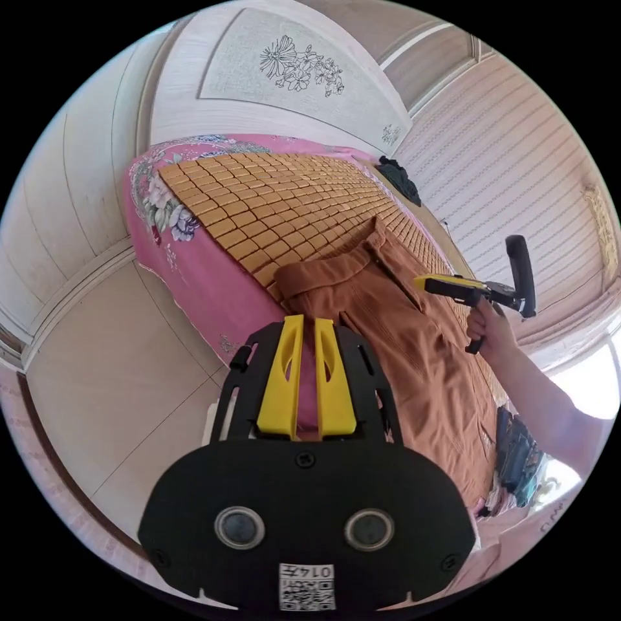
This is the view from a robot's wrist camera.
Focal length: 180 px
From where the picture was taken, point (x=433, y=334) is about 0.300m away.
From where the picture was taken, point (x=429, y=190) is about 1.265m away.
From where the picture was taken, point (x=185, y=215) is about 0.189m away.
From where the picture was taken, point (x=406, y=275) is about 0.344m away.
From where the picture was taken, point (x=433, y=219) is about 1.217m away.
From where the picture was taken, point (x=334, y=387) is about 0.075m away.
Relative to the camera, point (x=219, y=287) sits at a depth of 0.197m.
